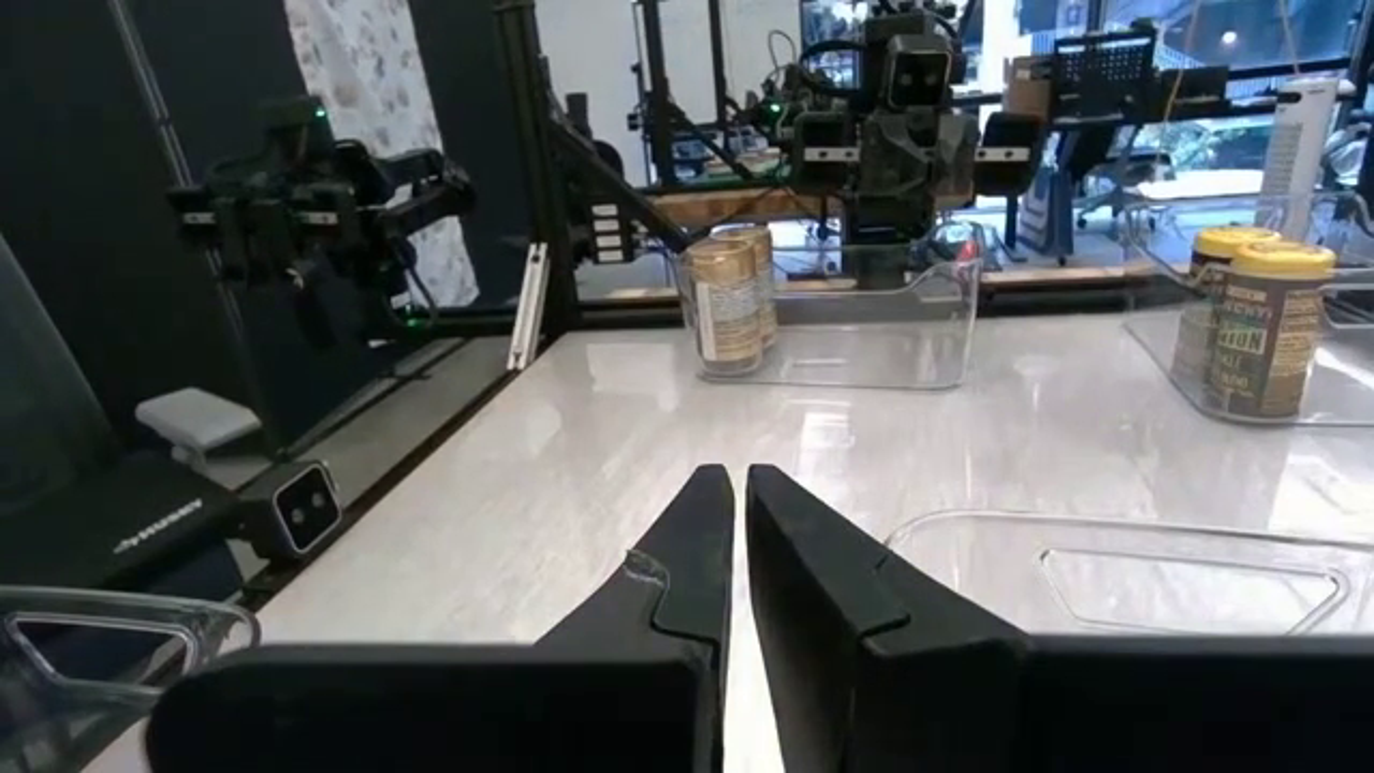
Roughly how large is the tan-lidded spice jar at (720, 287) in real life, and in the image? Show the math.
Physical size ≈ 12.1 cm
Edges: (716, 238), (728, 375)
Apparent size = √((728 − 716)² + (375 − 238)²) = 138 px
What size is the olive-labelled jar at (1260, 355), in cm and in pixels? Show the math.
Physical size ≈ 11.3 cm
Edges: (1248, 418), (1285, 241)
Apparent size = √((1285 − 1248)² + (418 − 241)²) = 181 px
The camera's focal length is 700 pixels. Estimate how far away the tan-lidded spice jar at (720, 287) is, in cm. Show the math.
Distance = focal length × physical size ÷ apparent size = 700 × 12.1 ÷ 138 = 61.4 cm
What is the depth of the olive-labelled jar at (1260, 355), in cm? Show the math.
Distance = focal length × physical size ÷ apparent size = 700 × 11.3 ÷ 181 = 43.7 cm
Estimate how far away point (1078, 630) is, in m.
0.307
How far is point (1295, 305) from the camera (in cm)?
41.8
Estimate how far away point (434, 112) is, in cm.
334.2
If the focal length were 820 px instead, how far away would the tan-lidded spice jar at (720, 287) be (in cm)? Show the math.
Distance = focal length × physical size ÷ apparent size = 820 × 12.1 ÷ 138 = 71.9 cm
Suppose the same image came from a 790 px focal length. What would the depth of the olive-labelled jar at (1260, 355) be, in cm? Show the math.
Distance = focal length × physical size ÷ apparent size = 790 × 11.3 ÷ 181 = 49.3 cm
